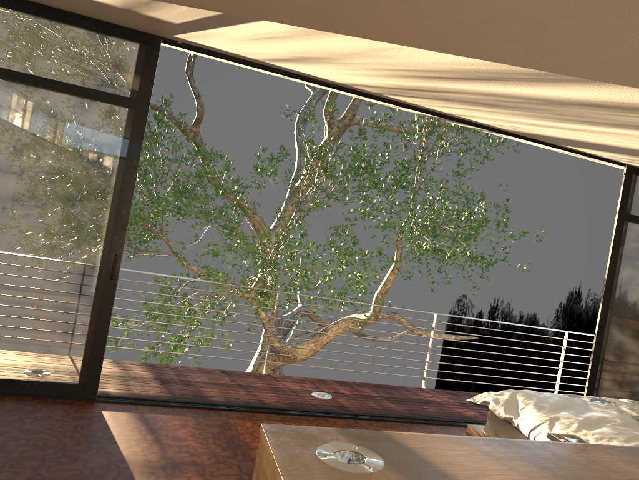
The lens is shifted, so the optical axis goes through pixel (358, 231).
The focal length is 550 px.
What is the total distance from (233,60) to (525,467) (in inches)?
136

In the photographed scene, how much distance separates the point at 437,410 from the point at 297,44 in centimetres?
347

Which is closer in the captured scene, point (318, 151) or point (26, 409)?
point (26, 409)

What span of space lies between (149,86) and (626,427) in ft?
12.0

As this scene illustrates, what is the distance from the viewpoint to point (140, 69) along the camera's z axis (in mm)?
3692

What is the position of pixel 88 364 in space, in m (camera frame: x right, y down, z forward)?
(-1.80, 0.88, 3.68)

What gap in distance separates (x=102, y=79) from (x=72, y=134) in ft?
1.34

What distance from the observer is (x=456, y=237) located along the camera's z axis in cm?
865

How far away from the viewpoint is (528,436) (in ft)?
10.8

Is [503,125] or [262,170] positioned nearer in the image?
[503,125]

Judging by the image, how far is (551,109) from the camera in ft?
9.40

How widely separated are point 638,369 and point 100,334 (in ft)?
15.2

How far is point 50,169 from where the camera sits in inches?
140

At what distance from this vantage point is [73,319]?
3643 millimetres

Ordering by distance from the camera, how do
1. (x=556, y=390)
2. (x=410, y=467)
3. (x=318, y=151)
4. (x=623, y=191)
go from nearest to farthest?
(x=410, y=467)
(x=623, y=191)
(x=556, y=390)
(x=318, y=151)

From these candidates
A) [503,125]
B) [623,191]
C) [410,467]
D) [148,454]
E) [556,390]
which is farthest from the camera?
[556,390]

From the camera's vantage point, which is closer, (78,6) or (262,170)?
(78,6)

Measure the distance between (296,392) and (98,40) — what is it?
10.0 feet

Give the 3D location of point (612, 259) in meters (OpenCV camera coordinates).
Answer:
(2.31, 0.25, 5.00)

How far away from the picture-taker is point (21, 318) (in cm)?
355

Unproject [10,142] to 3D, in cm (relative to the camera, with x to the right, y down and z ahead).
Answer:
(-219, -56, 348)

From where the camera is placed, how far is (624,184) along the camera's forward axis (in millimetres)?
4998

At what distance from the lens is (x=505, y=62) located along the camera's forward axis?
2039mm
